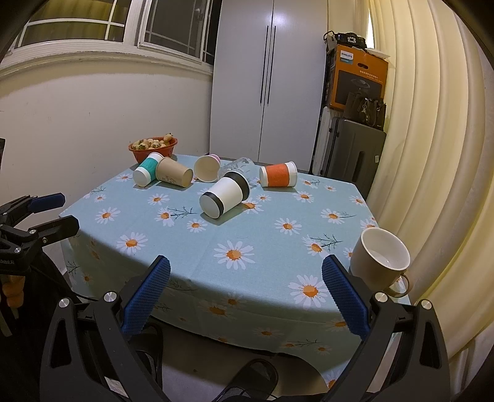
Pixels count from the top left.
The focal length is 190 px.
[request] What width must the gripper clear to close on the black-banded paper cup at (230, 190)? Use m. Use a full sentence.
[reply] Width-wise, the black-banded paper cup at (230, 190) comes in at 0.059 meters.
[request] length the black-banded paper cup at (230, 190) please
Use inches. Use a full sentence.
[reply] At full length, the black-banded paper cup at (230, 190) measures close to 4.2 inches.
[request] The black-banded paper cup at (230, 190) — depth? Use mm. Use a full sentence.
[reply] Seen from the camera, the black-banded paper cup at (230, 190) lies at a depth of 372 millimeters.
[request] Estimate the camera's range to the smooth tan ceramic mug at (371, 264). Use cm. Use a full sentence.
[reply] From the viewpoint of this photo, the smooth tan ceramic mug at (371, 264) is 21.1 centimeters away.
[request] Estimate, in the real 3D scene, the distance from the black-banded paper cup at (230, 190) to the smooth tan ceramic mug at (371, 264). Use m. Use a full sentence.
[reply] The Euclidean distance from the black-banded paper cup at (230, 190) to the smooth tan ceramic mug at (371, 264) measures 0.282 meters.
